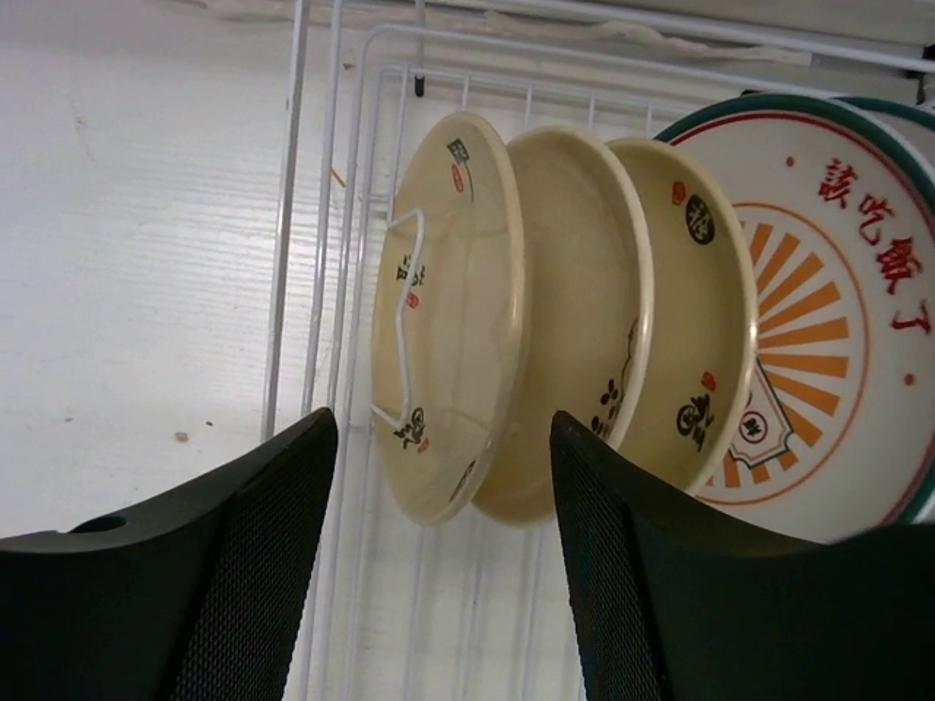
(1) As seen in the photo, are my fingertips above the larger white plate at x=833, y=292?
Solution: No
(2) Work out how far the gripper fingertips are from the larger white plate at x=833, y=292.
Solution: Approximately 13.0 cm
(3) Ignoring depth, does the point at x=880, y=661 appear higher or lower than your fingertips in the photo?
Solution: Lower
